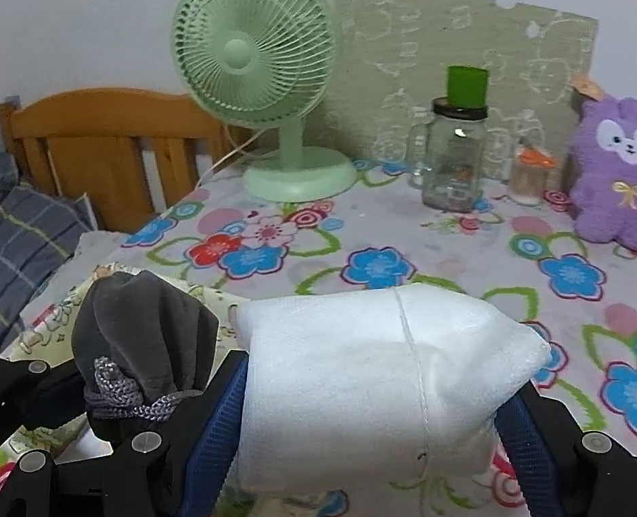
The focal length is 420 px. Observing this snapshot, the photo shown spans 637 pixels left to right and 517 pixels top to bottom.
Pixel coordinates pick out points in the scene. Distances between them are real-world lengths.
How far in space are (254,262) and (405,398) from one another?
373 millimetres

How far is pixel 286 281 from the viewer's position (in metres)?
0.43

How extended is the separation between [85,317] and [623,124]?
0.61 meters

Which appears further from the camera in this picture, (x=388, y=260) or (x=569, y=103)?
(x=569, y=103)

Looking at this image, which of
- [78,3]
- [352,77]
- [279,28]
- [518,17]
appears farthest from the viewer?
[78,3]

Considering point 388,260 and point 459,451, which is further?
point 388,260

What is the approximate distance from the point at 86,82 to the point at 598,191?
106.2 cm

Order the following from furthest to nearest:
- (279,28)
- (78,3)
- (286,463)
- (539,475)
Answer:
(78,3) → (279,28) → (286,463) → (539,475)

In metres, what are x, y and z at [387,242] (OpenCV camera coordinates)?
(0.079, -0.018, 0.477)

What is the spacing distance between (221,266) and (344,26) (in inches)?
16.37

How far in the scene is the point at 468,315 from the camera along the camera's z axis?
4.55 inches

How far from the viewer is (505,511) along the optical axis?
8.34 inches

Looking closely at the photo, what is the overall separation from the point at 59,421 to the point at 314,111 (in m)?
0.65

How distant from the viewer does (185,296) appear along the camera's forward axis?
0.446 feet

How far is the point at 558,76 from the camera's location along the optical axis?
493mm

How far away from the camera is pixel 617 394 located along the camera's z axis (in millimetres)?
268

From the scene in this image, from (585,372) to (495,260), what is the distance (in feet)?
0.57

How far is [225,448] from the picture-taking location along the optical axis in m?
0.09

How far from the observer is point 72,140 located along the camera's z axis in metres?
0.92

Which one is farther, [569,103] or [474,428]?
[569,103]

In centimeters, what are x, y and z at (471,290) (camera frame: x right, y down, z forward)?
(15.2, 3.3, 39.6)

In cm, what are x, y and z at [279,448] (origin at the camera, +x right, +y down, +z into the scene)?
(-1.0, 4.6, 9.3)

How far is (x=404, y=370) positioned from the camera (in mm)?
104
